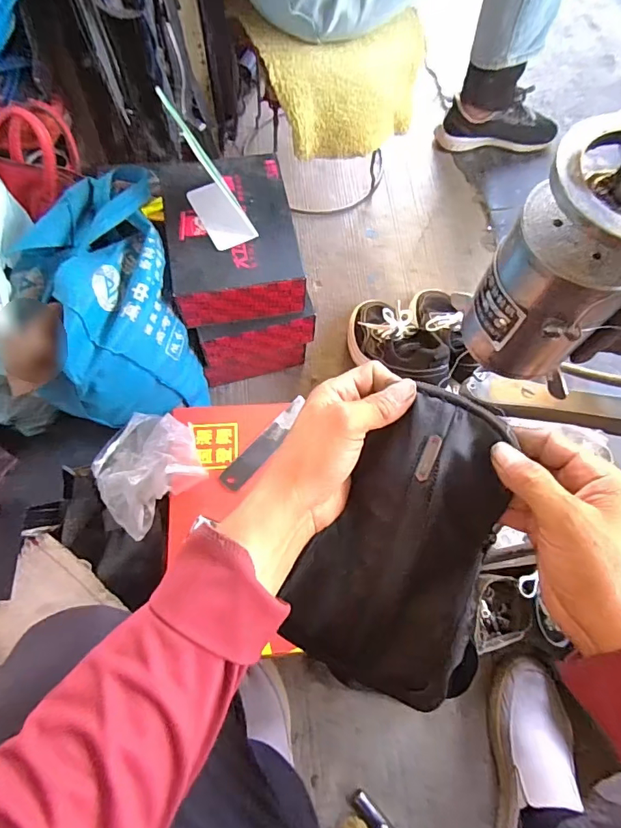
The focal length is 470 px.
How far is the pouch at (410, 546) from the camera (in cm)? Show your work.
Opposite edges: (487, 407), (350, 684)
Actual size ~ 22.1 cm
Apparent size = sqrt((487 - 350)**2 + (684 - 407)**2) = 309 px
Depth = focal length * actual size / apparent size = 470 * 22.1 / 309 = 33.6 cm
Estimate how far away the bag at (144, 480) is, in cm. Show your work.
Opposite edges: (107, 510), (191, 428)
Actual size ~ 15.3 cm
Apparent size = sqrt((191 - 107)**2 + (510 - 428)**2) = 117 px
Depth = focal length * actual size / apparent size = 470 * 15.3 / 117 = 61.5 cm
